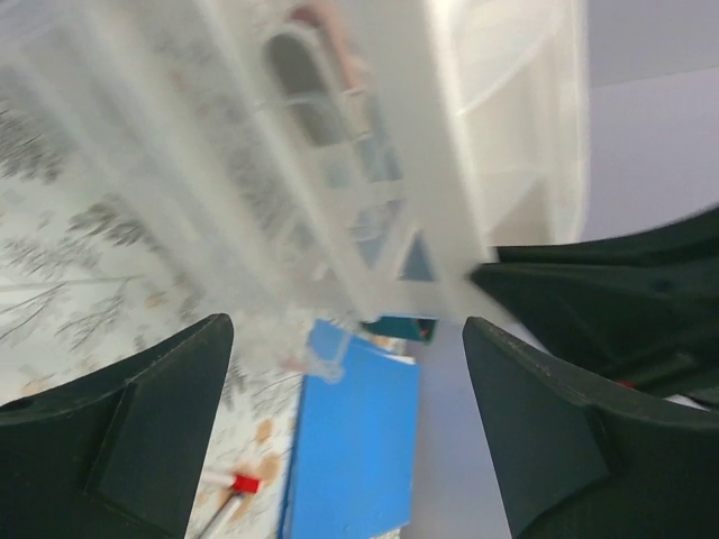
The photo places the surface at (489, 18) at a depth of 21.6 cm.
The distance between the camera and the surface at (173, 246) comes out to 32.4 cm.
From the viewpoint of this photo, the surface at (473, 357) is 14.2 cm away.
Going straight from the surface at (489, 18) to the surface at (515, 376) covers 19.0 cm.
